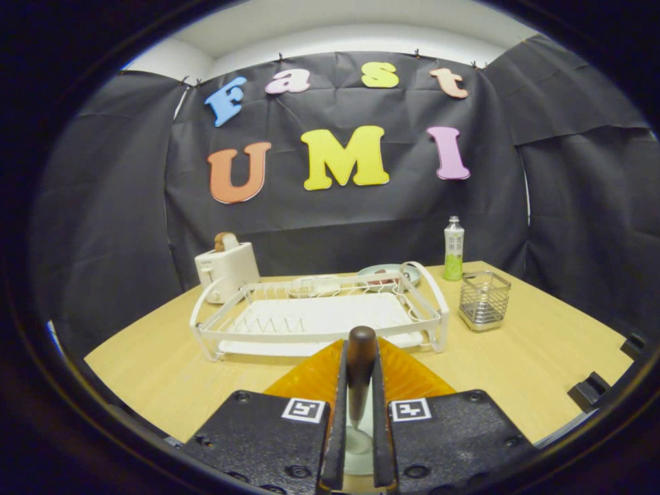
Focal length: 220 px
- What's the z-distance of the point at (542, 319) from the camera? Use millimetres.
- approximately 263 mm
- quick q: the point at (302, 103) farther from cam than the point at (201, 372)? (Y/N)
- Y
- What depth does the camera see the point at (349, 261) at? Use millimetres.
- approximately 877 mm
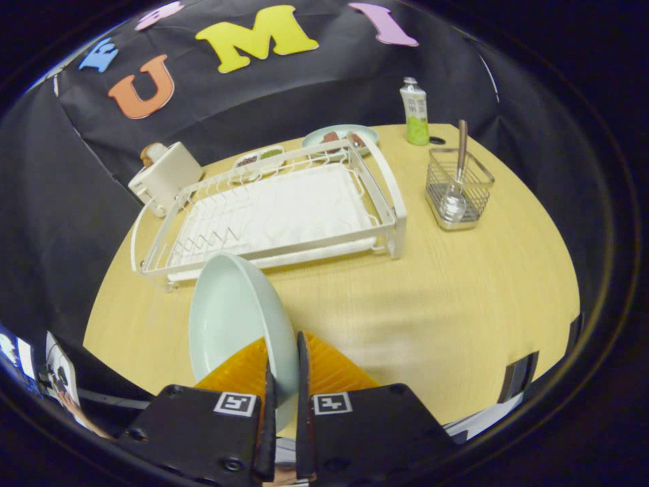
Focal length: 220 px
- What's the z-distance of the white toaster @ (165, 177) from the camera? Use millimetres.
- approximately 409 mm
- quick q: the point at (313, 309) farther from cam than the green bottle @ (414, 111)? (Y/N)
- N
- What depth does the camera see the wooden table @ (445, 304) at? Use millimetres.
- approximately 229 mm
